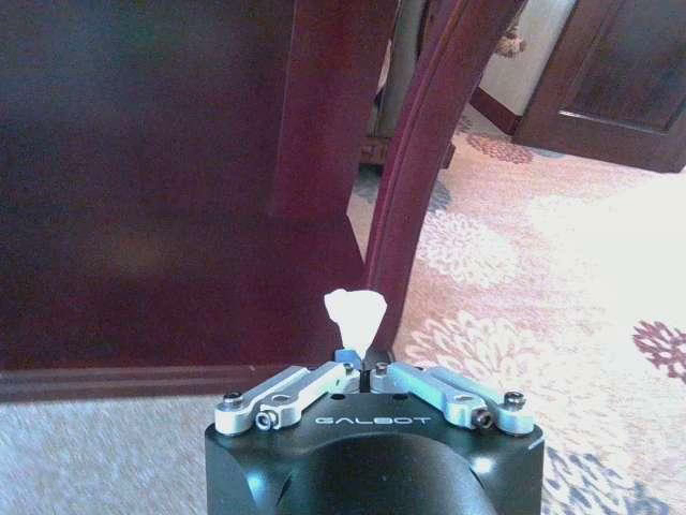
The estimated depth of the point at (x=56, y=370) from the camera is fifty-three centimetres.
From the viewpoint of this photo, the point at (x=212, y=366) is fifty-eight centimetres away.
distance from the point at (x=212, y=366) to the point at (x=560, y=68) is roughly one hundred seventy-two centimetres
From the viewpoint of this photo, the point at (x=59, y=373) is fifty-three centimetres away.
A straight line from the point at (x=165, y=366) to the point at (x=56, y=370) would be thirteen centimetres long.
